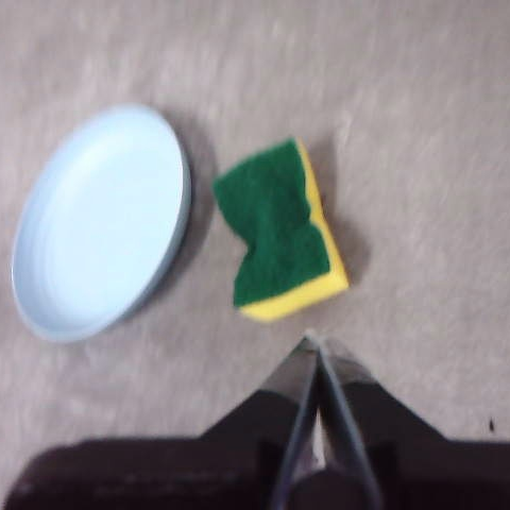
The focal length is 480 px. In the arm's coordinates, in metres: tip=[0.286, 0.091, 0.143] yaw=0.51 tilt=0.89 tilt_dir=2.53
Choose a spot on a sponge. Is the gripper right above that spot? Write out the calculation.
Sponge: pixel (291, 270)
Where the gripper would land: (442, 398)
Offset right in the picture ≈ -0.068 m
Offset up in the picture ≈ 0.068 m
Picture right, in the arm's axes = (cos(yaw), sin(yaw)) = (cos(0.51), sin(0.51)) = (0.873, 0.488)
Picture up, in the arm's axes = (-sin(yaw), cos(yaw)) = (-0.488, 0.873)
Move = offset right × picture right + offset up × picture up = -0.068 × (0.873, 0.488) + 0.068 × (-0.488, 0.873) = (-0.093, 0.026) m
New position = tip + move = (0.286, 0.091) + (-0.093, 0.026) = (0.193, 0.117) m
Distance to move = √((-0.093)² + 0.026²) = 0.097 m
Lined up (within 0.02 m)? 0.097 ≥ 0.02, so no
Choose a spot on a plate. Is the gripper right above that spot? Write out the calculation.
Plate: pixel (102, 225)
Where the gripper would land: (442, 398)
Offset right in the picture ≈ -0.275 m
Offset up in the picture ≈ 0.153 m
Picture right, in the arm's axes = (cos(yaw), sin(yaw)) = (cos(0.51), sin(0.51)) = (0.873, 0.488)
Picture up, in the arm's axes = (-sin(yaw), cos(yaw)) = (-0.488, 0.873)
Move = offset right × picture right + offset up × picture up = -0.275 × (0.873, 0.488) + 0.153 × (-0.488, 0.873) = (-0.315, -0.001) m
New position = tip + move = (0.286, 0.091) + (-0.315, -0.001) = (-0.029, 0.090) m
Distance to move = √((-0.315)² + (-0.001)²) = 0.315 m
Lined up (within 0.02 m)? 0.315 ≥ 0.02, so no
